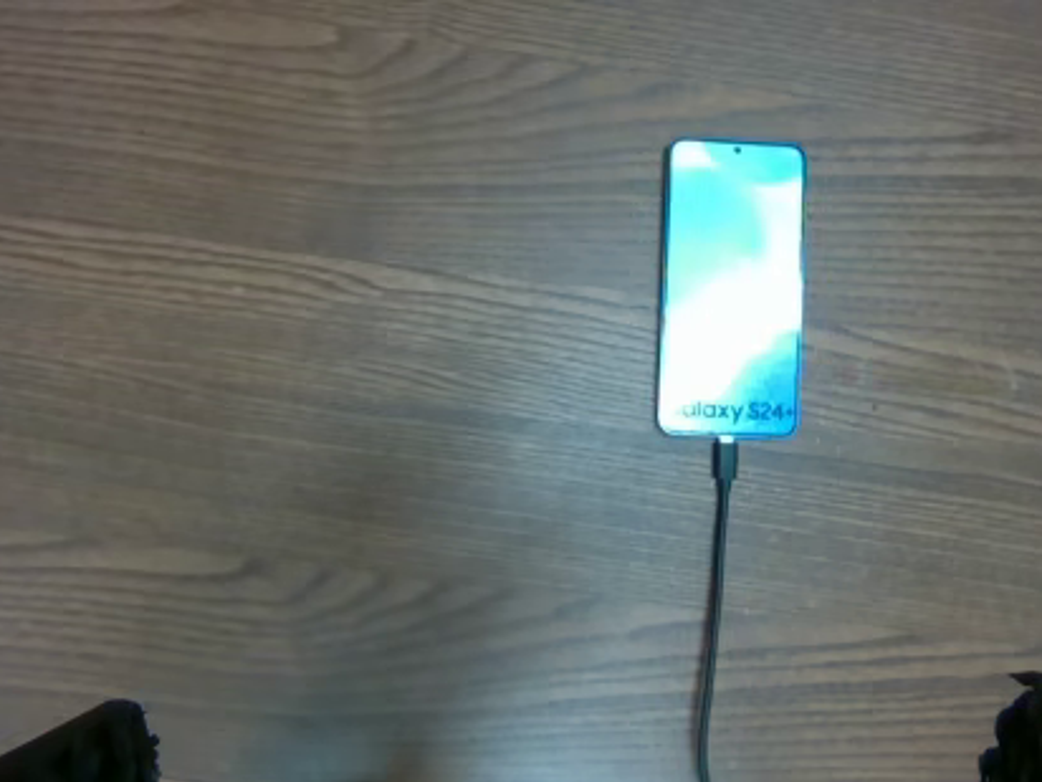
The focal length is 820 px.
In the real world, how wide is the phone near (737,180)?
3.0 inches
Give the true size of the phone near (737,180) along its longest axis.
6.1 inches
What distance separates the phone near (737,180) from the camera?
17.2 inches
